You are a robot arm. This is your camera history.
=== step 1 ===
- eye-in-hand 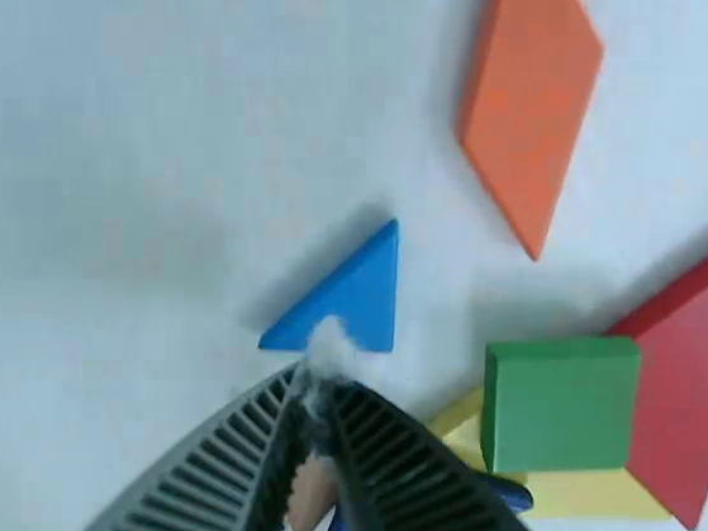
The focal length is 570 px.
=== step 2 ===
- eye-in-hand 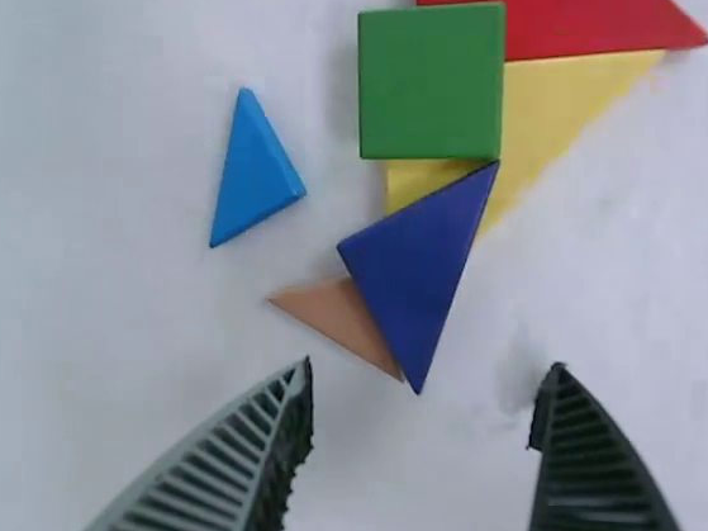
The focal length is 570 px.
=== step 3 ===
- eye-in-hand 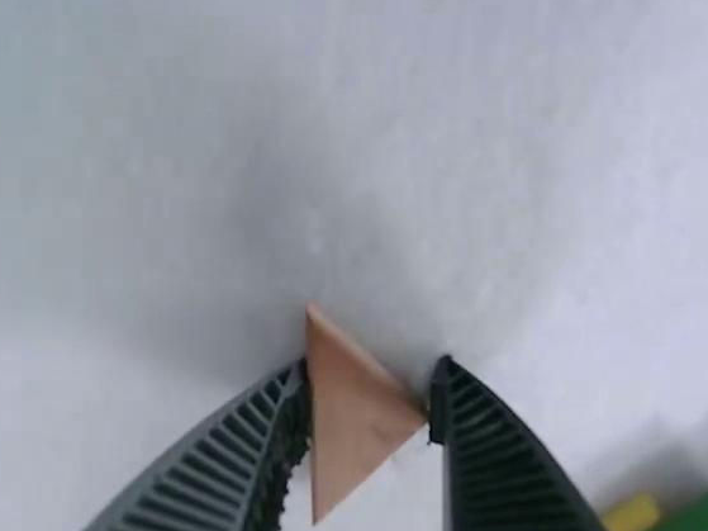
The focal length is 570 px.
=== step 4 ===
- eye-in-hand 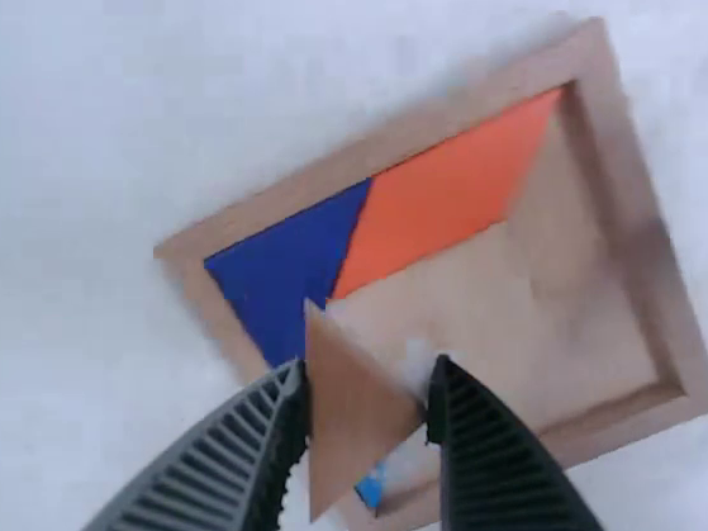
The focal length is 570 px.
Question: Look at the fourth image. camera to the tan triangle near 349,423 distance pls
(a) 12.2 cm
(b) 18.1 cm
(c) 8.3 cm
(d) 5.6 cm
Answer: a

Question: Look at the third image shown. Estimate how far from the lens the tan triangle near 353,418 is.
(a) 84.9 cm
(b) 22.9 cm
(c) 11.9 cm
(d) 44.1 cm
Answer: c

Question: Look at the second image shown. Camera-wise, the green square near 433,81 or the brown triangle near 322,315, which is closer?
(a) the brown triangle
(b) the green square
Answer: b

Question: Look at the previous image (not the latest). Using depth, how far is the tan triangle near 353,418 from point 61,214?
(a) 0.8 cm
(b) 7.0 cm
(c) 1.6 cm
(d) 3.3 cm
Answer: b

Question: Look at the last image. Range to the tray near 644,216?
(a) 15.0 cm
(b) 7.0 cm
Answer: a

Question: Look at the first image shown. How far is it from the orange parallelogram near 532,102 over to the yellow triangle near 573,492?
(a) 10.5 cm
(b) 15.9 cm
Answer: a

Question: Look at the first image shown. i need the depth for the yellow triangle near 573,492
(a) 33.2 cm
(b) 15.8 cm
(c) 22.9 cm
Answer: b

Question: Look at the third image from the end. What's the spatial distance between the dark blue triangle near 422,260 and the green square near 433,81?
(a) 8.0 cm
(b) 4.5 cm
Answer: b

